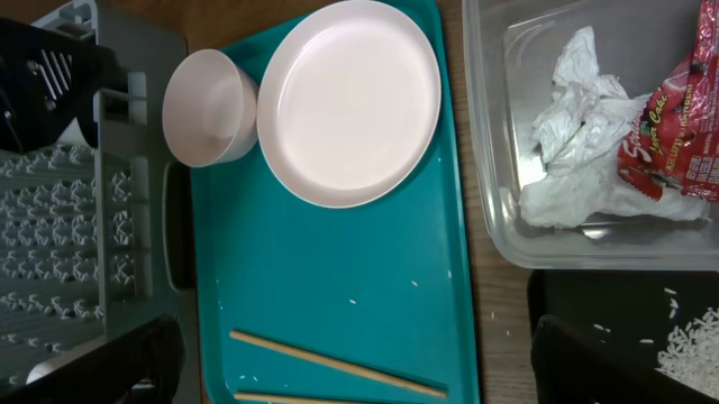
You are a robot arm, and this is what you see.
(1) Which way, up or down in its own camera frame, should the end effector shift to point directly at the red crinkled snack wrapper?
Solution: up
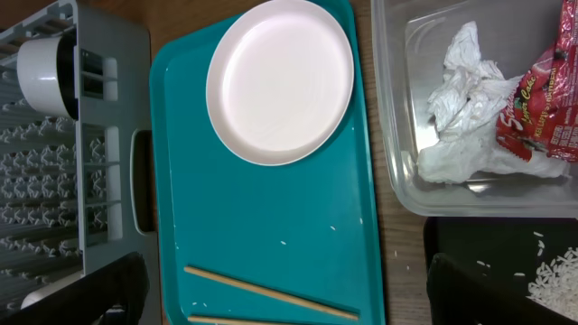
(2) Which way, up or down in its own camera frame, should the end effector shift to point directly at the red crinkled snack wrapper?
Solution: up
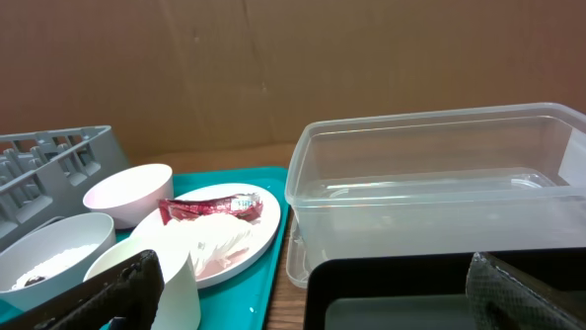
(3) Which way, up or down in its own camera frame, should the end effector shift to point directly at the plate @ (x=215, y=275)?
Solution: down
